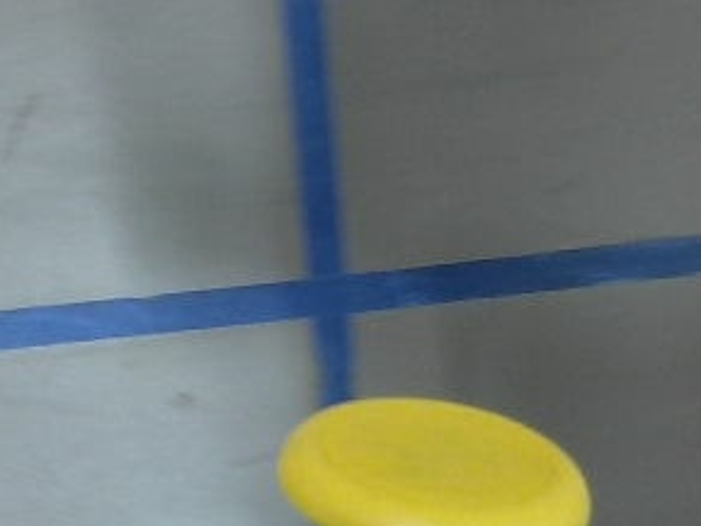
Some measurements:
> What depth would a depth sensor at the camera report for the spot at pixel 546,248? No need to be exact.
11 inches
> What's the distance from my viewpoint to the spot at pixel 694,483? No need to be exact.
12 inches
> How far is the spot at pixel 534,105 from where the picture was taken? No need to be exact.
11 inches
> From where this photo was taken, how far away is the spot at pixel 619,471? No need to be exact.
12 inches
